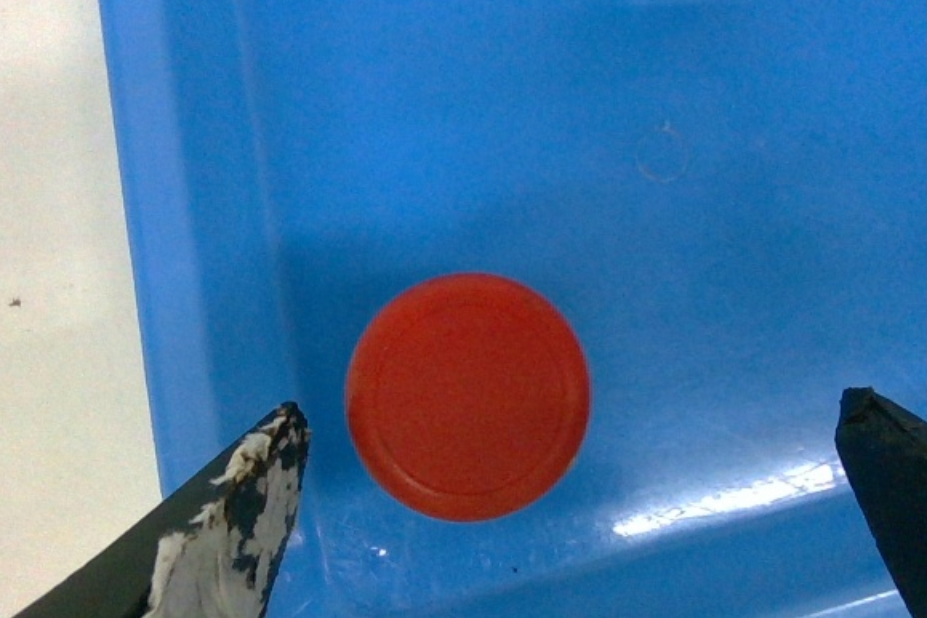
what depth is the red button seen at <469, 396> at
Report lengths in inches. roughly 3.8 inches
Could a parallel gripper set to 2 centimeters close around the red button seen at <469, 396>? no
